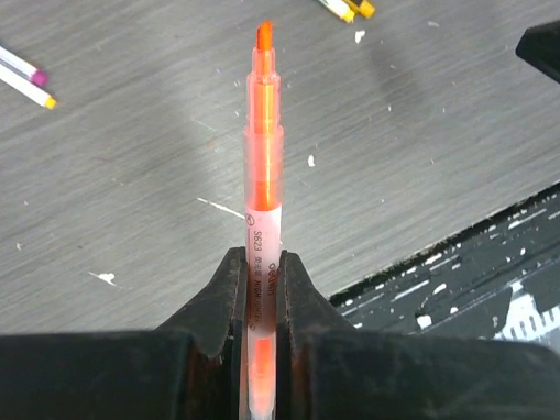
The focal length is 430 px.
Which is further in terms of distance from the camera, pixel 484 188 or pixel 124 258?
pixel 484 188

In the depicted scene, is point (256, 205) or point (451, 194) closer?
point (256, 205)

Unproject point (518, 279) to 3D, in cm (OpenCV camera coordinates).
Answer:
(22.5, 6.6, 41.2)

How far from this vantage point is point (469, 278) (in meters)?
0.403

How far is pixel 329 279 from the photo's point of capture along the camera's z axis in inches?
14.85

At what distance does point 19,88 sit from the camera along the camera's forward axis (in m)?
0.299

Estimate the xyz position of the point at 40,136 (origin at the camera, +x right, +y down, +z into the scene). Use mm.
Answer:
(-178, -54, 313)

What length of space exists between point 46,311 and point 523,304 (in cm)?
42.6

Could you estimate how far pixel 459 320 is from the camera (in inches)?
15.94

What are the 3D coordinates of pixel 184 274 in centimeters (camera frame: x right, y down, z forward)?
(-7.9, 5.3, 35.1)

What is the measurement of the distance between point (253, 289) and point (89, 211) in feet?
0.815

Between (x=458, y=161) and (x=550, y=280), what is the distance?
6.11 inches

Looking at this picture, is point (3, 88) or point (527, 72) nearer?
point (3, 88)

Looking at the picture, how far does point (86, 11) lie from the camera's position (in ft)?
1.002

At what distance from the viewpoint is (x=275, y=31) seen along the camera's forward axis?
1.095 feet

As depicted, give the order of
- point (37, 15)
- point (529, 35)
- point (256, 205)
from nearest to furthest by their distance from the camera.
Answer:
point (256, 205) → point (529, 35) → point (37, 15)

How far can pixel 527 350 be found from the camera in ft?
0.115

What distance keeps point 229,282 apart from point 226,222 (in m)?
0.242

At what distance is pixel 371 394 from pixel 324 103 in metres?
0.335

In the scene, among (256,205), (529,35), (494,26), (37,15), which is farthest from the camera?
(494,26)

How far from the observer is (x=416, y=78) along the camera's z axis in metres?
0.363

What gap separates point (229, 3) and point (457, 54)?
194 millimetres

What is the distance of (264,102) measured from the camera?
0.100 m
